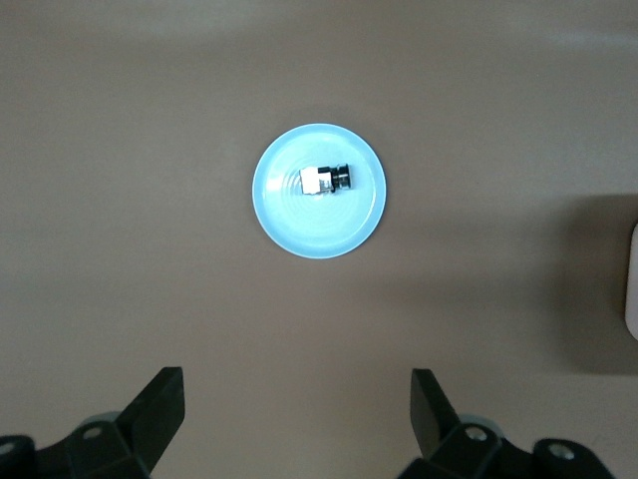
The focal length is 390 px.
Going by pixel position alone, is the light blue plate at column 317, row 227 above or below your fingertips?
above

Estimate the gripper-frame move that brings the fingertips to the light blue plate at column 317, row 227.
right: 0.3 centimetres, then up: 5.2 centimetres, then forward: 39.3 centimetres

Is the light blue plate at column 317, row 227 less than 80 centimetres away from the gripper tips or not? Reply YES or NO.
YES

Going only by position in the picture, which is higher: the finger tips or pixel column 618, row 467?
the finger tips

